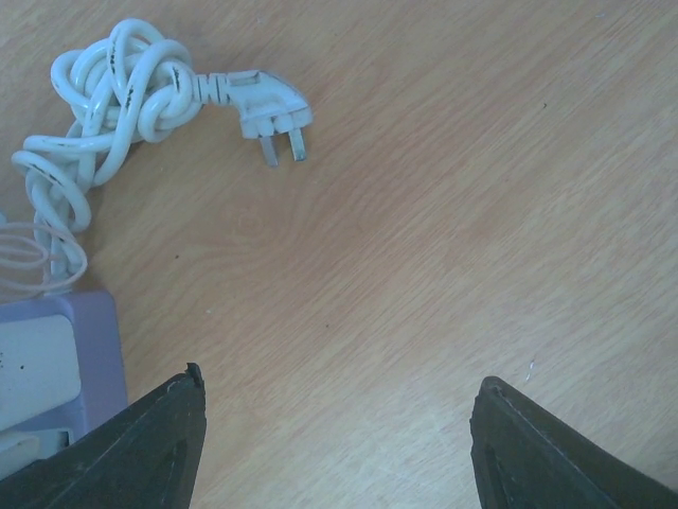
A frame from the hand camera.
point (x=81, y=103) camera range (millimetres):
195
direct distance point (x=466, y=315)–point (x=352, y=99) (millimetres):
122
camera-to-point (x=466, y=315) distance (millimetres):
201
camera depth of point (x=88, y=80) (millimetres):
195
